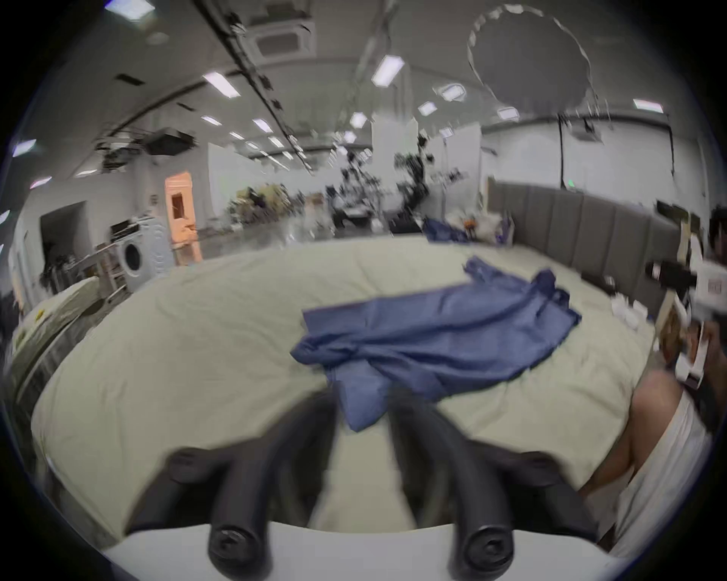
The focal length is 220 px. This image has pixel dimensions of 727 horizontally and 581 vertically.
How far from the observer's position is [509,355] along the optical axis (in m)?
0.257

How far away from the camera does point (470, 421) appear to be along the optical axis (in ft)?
0.616

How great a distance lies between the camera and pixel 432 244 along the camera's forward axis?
2.708 feet

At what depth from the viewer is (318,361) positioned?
0.265m

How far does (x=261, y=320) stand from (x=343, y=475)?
1.037ft

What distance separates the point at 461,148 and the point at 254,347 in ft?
11.574

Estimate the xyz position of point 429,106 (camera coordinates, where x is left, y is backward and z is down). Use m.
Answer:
(-2.325, -5.479, -6.522)

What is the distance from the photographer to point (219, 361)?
280 millimetres

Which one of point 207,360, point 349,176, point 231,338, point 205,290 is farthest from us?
point 349,176

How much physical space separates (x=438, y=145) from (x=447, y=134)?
1.071ft

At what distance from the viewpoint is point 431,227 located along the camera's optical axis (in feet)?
3.486

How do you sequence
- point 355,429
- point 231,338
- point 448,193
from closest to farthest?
point 355,429
point 231,338
point 448,193

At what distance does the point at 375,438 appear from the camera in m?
0.185

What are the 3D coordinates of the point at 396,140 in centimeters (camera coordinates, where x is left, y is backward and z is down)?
(-93.3, -510.3, -431.7)

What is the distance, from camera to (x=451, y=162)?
285.5 cm

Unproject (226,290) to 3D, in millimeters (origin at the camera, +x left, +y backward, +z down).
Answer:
(373, -511, -4)

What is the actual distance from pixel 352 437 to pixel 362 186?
4447mm

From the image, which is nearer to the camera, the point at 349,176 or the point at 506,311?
the point at 506,311

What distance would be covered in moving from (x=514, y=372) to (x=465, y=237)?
84.5 cm

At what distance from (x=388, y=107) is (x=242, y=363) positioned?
6.910m

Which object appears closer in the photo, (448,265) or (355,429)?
(355,429)

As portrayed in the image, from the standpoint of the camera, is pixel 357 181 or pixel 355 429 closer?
pixel 355 429

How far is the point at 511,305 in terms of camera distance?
352 millimetres
